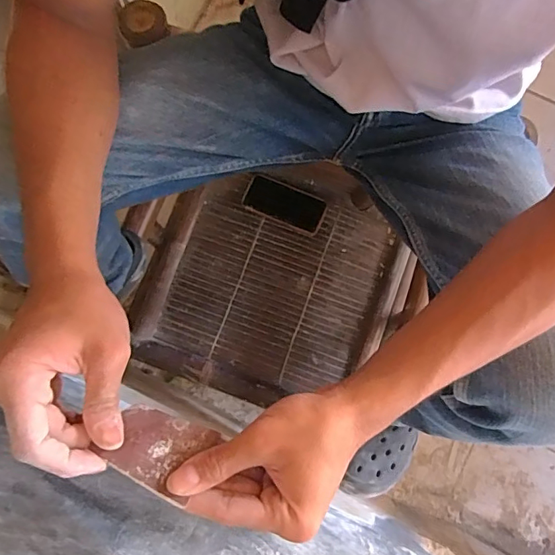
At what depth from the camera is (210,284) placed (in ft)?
3.261

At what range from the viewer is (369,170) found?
52.1 cm

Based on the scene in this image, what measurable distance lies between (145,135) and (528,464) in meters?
1.291

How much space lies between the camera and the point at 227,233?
1007mm

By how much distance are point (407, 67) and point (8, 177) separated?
33.0 cm

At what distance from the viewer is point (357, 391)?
0.981ft

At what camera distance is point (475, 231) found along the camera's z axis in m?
0.417

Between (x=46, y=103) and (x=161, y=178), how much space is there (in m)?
0.139

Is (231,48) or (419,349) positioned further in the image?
(231,48)

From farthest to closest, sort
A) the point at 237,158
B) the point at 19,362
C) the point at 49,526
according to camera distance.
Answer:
1. the point at 237,158
2. the point at 49,526
3. the point at 19,362

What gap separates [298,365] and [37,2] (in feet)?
2.443

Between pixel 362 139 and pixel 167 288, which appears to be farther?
pixel 167 288

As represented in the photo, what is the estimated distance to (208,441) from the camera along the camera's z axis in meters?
0.303

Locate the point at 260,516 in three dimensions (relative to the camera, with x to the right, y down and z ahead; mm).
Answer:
(-9, 137, 274)

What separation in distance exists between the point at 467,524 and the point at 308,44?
1.238 m

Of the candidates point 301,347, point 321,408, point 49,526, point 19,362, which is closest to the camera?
point 19,362

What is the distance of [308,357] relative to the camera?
0.963 meters

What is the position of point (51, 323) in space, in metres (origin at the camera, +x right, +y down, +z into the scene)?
(-0.128, 0.026, 0.278)

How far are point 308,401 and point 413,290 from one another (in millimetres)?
603

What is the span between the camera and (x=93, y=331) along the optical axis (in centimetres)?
28.8

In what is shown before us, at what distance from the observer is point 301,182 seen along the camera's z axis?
3.360ft

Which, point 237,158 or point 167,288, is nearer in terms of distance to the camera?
point 237,158

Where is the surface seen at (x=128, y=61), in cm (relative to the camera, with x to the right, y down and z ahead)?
(-12.8, -18.5, 41.8)
